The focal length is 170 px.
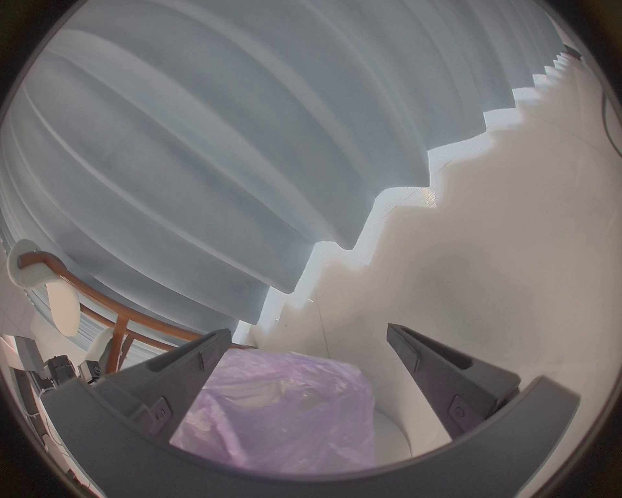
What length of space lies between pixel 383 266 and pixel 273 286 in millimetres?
273

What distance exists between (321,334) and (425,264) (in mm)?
259

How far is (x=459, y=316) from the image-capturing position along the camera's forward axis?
0.184 m

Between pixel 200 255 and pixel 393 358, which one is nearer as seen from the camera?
pixel 393 358

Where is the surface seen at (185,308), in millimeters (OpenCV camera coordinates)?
(-401, 188, 447)

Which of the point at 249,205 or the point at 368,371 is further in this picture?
the point at 249,205

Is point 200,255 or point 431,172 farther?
point 200,255

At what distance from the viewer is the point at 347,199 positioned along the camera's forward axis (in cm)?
34.1

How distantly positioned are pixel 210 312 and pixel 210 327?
0.059 meters

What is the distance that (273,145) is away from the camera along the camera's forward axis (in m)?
0.233

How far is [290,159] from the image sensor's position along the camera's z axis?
0.254 metres

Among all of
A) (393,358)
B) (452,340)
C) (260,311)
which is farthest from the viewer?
(260,311)

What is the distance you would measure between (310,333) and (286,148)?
0.385 meters

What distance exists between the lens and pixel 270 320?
1.560ft

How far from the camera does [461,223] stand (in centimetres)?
23.2

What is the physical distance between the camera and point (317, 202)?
29.7 centimetres

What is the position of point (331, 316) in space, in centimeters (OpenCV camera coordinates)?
(4.8, 15.0, 35.8)

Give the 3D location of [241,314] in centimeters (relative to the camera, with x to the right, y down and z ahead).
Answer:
(-21.4, 20.2, 47.7)

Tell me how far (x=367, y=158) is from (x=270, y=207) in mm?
245

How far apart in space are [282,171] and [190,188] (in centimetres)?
19.3

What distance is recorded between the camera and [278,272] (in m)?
0.414

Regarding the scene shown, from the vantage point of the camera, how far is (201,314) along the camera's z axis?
478 mm

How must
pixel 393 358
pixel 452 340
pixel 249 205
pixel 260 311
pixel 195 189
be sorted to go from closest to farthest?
pixel 452 340, pixel 393 358, pixel 195 189, pixel 249 205, pixel 260 311
